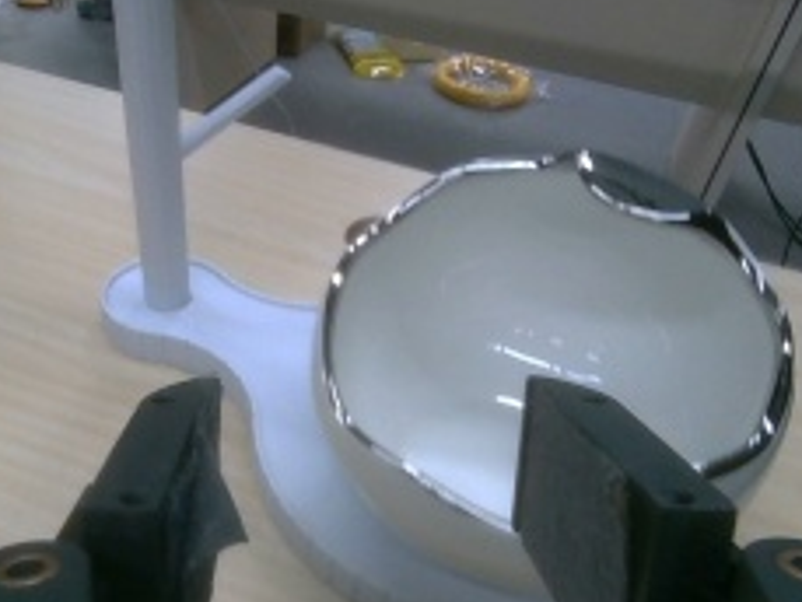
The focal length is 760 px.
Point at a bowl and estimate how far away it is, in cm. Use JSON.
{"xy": [544, 271], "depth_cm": 25.5}
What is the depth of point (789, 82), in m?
1.315
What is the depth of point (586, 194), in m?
0.228
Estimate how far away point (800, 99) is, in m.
1.327
